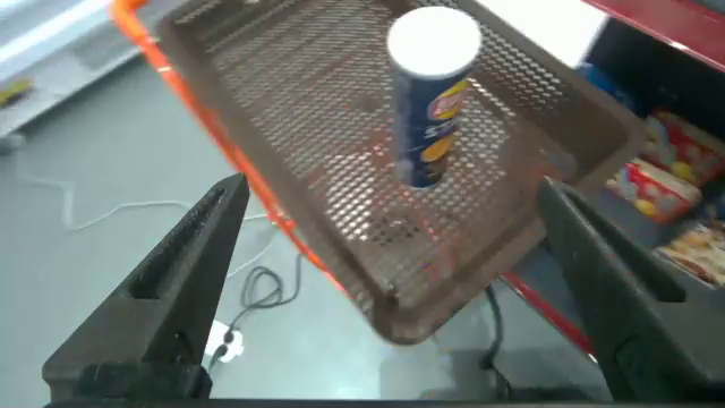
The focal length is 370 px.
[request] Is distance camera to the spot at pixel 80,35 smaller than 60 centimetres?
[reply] no
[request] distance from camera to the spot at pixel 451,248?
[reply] 46.1 centimetres
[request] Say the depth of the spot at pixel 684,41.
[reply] 40.7 centimetres
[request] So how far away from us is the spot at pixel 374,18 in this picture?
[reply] 57.0 centimetres
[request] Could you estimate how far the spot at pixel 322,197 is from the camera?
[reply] 50.6 centimetres
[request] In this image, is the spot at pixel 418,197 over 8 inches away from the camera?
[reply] yes
